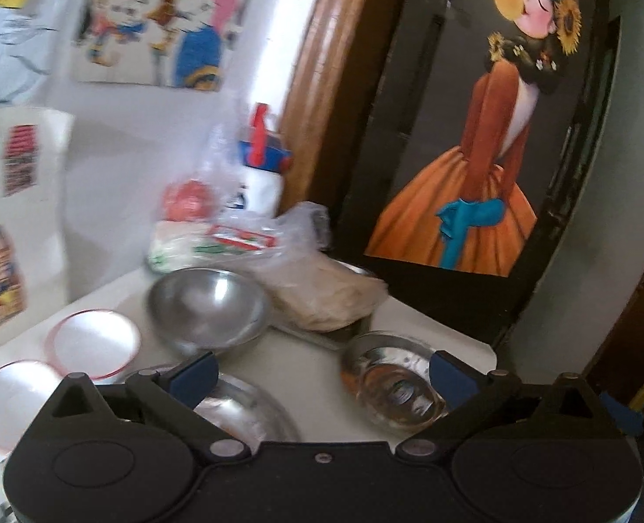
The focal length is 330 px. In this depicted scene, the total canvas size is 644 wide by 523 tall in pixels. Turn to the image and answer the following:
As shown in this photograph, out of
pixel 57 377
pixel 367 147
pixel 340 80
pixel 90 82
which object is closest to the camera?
pixel 57 377

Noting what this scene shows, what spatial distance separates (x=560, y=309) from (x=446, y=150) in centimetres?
91.5

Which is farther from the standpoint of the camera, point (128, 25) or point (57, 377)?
point (128, 25)

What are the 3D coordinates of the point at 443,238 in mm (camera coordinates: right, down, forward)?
(348, -67, 895)

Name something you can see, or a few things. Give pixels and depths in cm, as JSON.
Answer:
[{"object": "deep steel bowl", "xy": [209, 310], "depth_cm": 32.9}, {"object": "steel plate", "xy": [392, 387], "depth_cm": 33.8}, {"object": "white table", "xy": [303, 367], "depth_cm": 33.1}, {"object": "poster", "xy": [465, 149], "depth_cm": 76.8}, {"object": "brown lumpy bag", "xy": [329, 295], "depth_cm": 37.8}]

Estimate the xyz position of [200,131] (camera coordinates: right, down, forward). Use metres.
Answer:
(-0.176, -0.191, 0.428)

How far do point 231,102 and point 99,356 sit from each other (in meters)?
0.398

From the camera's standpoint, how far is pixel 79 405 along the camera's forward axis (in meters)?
0.069

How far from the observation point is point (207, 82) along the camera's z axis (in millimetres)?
394

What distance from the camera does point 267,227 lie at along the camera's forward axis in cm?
42.5

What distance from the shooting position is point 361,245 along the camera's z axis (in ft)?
2.761

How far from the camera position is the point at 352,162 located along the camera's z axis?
719 millimetres

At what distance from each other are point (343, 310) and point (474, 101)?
68.0 centimetres

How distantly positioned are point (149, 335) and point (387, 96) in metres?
0.656

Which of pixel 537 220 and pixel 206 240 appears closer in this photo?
pixel 206 240

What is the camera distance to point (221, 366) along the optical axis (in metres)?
0.301

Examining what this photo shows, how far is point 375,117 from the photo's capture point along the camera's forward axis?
2.217 ft

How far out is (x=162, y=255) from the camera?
360 mm
